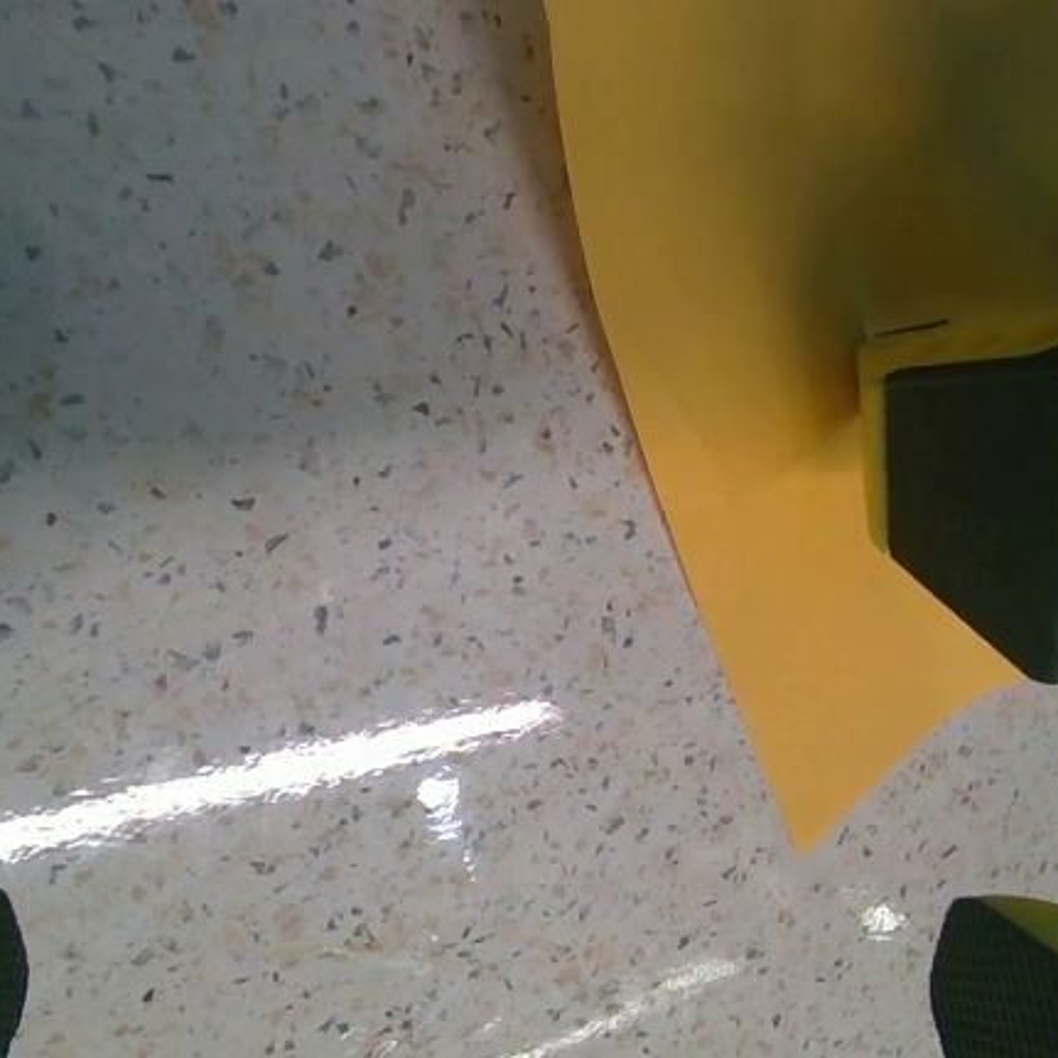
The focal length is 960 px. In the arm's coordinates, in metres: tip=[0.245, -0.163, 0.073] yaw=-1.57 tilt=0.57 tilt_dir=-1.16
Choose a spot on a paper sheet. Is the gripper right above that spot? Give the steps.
Paper sheet: at (808, 173)
Going straight down, the gripper lands at: (268, 719)
Offset right in the image ≈ 0.104 m
Offset up in the image ≈ 0.086 m
Image right, in the arm's axes = (cos(yaw), sin(yaw)) = (cos(-1.57), sin(-1.57)) = (0.001, -1.000)
Image up, in the arm's axes = (-sin(yaw), cos(yaw)) = (1.000, 0.001)
Move = offset right × image right + offset up × image up = 0.104 × (0.001, -1.000) + 0.086 × (1.000, 0.001) = (0.086, -0.104) m
New position = tip + move = (0.245, -0.163) + (0.086, -0.104) = (0.331, -0.267) m
Length of the move = √(0.086² + (-0.104)²) = 0.135 m
Lined up (within 0.02 m)? 0.135 ≥ 0.02, so no
